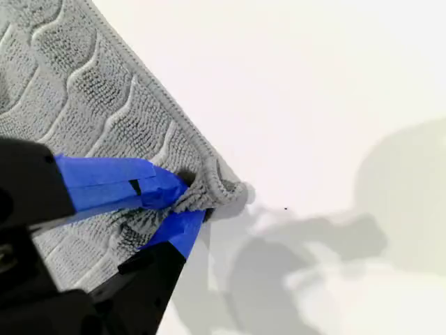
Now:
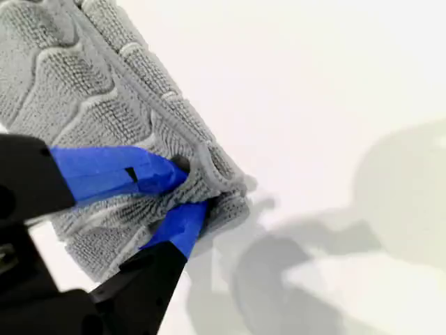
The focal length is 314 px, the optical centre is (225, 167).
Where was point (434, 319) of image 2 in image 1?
out of view
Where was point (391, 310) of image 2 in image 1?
out of view
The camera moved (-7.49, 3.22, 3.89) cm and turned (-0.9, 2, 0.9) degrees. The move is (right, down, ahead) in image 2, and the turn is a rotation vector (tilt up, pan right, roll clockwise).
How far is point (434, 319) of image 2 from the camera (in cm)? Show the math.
Match in image 1: out of view, so can't triangulate
Depth by eye ≈ 13.4 cm
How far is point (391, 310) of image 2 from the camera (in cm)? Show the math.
Match in image 1: out of view, so can't triangulate
Depth by eye ≈ 14.1 cm
